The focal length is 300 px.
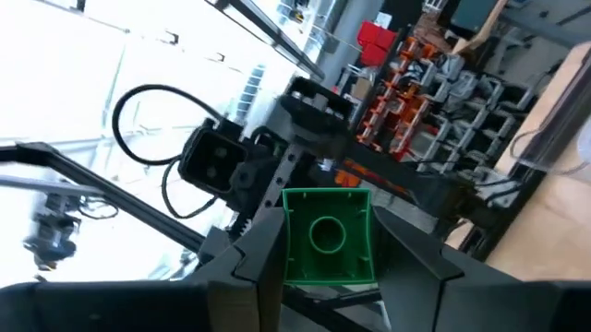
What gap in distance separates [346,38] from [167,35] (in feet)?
9.306

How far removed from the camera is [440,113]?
80.65 inches

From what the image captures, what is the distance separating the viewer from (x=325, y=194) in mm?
105

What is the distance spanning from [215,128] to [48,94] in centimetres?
243.0

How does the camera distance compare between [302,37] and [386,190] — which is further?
[302,37]

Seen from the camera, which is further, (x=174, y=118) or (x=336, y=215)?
(x=174, y=118)

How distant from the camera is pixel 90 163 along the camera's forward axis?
2.655 meters

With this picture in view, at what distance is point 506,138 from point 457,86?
0.453 metres

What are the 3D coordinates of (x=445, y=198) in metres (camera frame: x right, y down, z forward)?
(0.279, 0.058, 0.557)

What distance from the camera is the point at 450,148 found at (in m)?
2.005

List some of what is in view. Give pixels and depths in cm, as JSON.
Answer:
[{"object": "green brick", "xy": [325, 234], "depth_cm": 10.4}]

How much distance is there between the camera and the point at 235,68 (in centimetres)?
395.8

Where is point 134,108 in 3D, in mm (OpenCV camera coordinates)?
(-1525, -560, 2782)

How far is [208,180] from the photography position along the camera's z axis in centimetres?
24.5

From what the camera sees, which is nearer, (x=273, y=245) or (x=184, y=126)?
(x=273, y=245)

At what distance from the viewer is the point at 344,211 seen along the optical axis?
4.13 inches

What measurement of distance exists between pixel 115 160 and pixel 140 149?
29.0 centimetres

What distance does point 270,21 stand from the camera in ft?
8.595
